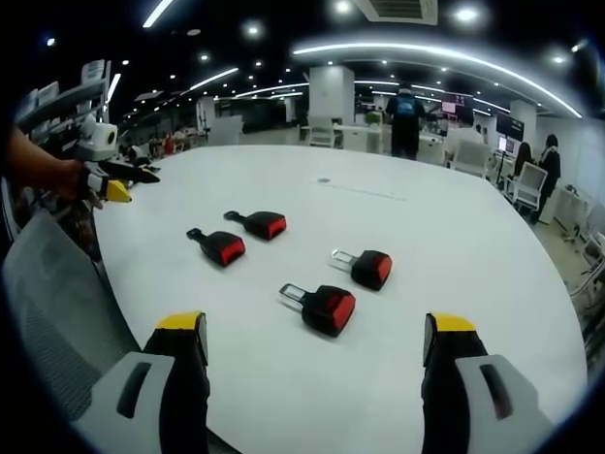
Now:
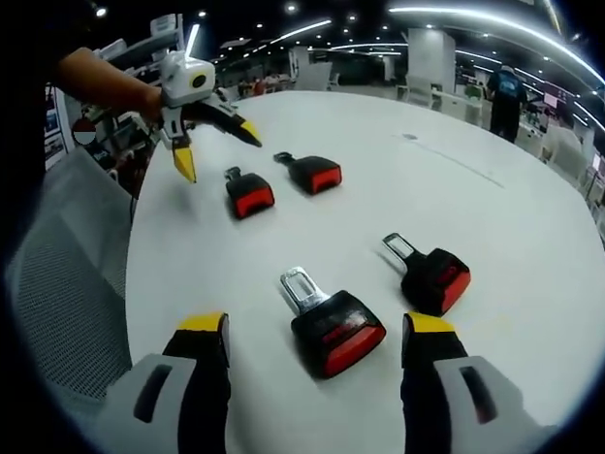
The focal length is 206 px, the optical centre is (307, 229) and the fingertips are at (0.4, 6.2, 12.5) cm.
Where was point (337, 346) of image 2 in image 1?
[335, 310]
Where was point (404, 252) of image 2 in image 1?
[346, 259]
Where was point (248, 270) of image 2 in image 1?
[251, 296]
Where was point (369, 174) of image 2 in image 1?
[302, 217]
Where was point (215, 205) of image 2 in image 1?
[196, 261]
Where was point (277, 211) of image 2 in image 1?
[249, 256]
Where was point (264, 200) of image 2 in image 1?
[239, 249]
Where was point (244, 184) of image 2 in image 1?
[220, 240]
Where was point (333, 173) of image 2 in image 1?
[280, 221]
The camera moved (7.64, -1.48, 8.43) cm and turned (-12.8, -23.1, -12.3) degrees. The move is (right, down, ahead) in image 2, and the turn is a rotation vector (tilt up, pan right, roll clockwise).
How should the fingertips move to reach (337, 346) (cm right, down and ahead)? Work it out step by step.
Match in image 1: (335, 310)
Lens distortion: large, but it mostly cancels out here
Without the rotation = (335, 310) rotated by (12.8, 23.1, 12.3) degrees = (409, 281)
Shift in x = 409 − 337 = 72 px
Pixels from centre = 409 − 307 = 102 px
Depth = (focal length × move right − pixels from centre × move ahead) / shift = (206 × 7.64 − 102 × 8.43) / 72 = (1573.84 − 859.86) / 72 = 713.98 / 72 = 9.9 cm
Right of the camera ≈ 1.7 cm
Down from the camera ≈ 6.4 cm
Offset = (right, down, depth) − fingertips = (1.7, 6.4, 9.9) − (0.4, 6.2, 12.5) = (1.3, 0.2, -2.6) cm
Between the fingers? maybe
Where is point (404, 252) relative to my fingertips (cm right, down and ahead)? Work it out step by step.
Match in image 1: (346, 259)
Lens distortion: too large to triangulate
Estimated depth ≈ 16.7 cm
Right of the camera ≈ 8.6 cm
Down from the camera ≈ 2.1 cm
Offset = (right, down, depth) − fingertips = (8.6, 2.1, 16.7) − (0.4, 6.2, 12.5) = (8.2, -4.1, 4.2) cm
Between the fingers? no
